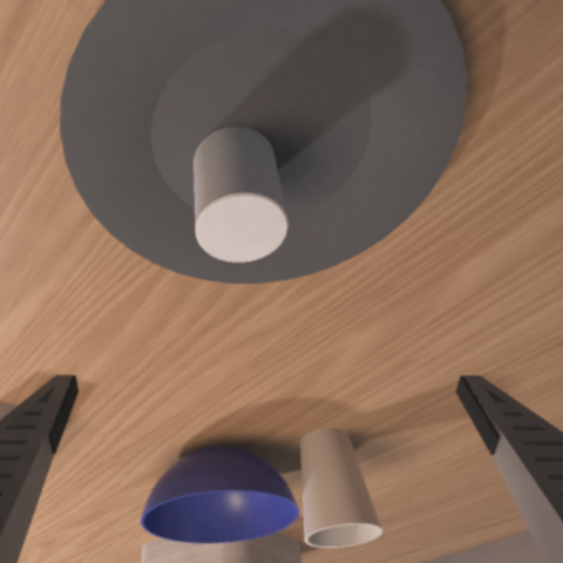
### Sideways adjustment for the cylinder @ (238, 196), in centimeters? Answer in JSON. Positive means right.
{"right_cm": -0.6}

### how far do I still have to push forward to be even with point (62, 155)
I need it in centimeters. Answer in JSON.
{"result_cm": 17.2}

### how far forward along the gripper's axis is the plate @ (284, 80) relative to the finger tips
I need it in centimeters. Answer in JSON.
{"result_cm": 16.2}

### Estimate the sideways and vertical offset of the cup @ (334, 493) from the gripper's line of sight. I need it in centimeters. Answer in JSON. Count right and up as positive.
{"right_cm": 9.1, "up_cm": -32.5}

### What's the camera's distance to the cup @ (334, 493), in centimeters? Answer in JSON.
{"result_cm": 49.0}

